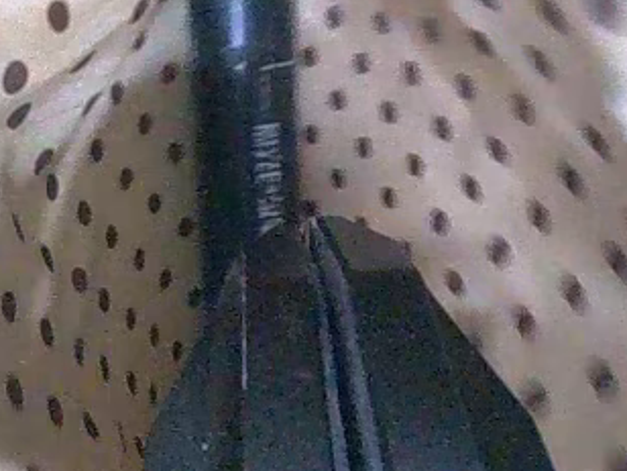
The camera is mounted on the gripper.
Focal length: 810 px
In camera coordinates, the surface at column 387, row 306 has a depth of 2.9 inches.
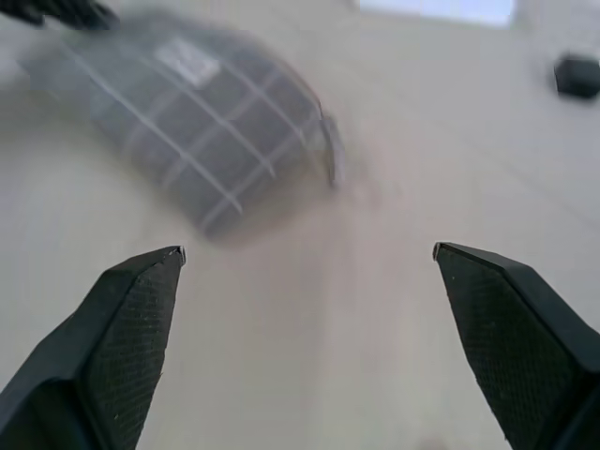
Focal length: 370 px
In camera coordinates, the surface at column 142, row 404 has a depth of 2.8 inches.
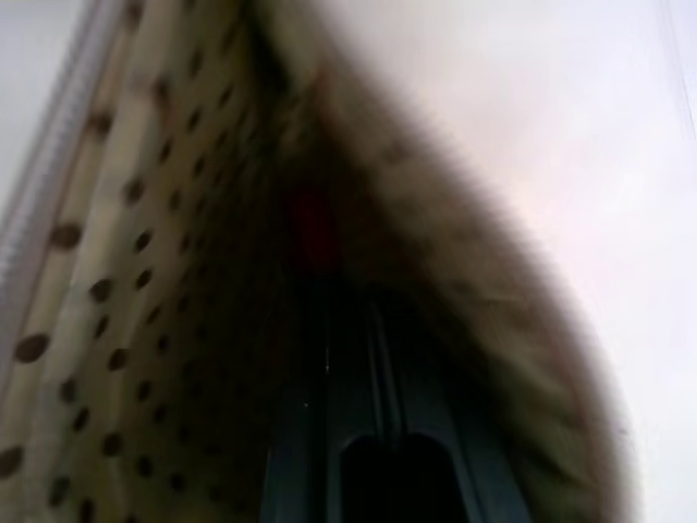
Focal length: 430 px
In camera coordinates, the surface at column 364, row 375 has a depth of 2.6 inches.
